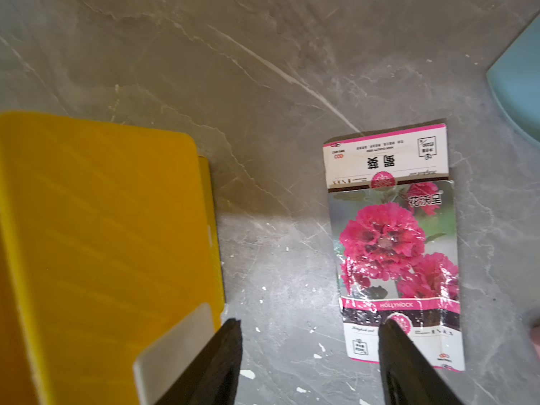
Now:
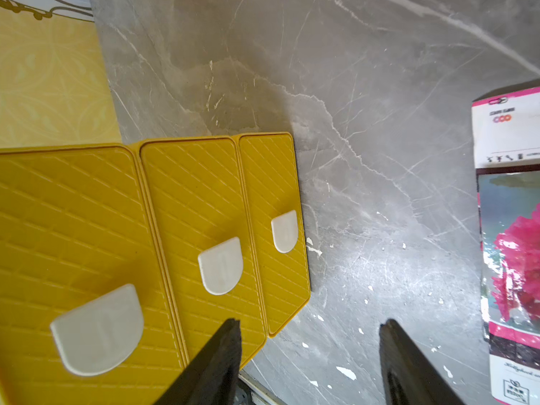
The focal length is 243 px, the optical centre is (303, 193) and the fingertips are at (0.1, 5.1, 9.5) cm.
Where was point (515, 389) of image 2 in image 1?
[359, 345]
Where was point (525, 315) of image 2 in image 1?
[358, 288]
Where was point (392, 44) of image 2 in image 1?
[273, 98]
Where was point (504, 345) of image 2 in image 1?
[350, 313]
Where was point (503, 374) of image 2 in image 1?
[352, 336]
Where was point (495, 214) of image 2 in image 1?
[338, 220]
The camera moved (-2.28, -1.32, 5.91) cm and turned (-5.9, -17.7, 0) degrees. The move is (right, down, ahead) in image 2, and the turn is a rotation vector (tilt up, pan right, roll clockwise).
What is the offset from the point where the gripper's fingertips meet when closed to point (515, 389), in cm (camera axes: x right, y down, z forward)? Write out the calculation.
In image 1: (359, 345)
Lens distortion: small
Corrected for the turn = (359, 345) rotated by (5.9, 17.7, 0) degrees = (441, 329)
Parallax in x = 441 − 515 = -74 px
Pixels from centre = 441 − 303 = 138 px
Depth = (focal length × move right − pixels from centre × move ahead) / parallax = (243 × (-2.28) − 138 × 5.91) / (-74) = (-554.04 − 815.58) / (-74) = -1369.62 / (-74) = 18.5 cm
Right of the camera ≈ 16.2 cm
Down from the camera ≈ 14.0 cm
From the fingertips = (right, down, depth) − fingertips = (16.2, 14.0, 18.5) − (0.1, 5.1, 9.5) = (16.1, 8.9, 9.0) cm
Between the fingers? no
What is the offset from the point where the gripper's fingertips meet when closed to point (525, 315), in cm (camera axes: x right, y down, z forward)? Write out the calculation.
In image 1: (358, 288)
Lens distortion: small
Corrected for the turn = (358, 288) rotated by (5.9, 17.7, 0) degrees = (442, 270)
Parallax in x = 442 − 525 = -83 px
Pixels from centre = 442 − 303 = 139 px
Depth = (focal length × move right − pixels from centre × move ahead) / parallax = (243 × (-2.28) − 139 × 5.91) / (-83) = (-554.04 − 821.49) / (-83) = -1375.53 / (-83) = 16.6 cm
Right of the camera ≈ 15.2 cm
Down from the camera ≈ 7.8 cm
From the fingertips = (right, down, depth) − fingertips = (15.2, 7.8, 16.6) − (0.1, 5.1, 9.5) = (15.1, 2.7, 7.1) cm
Between the fingers? no
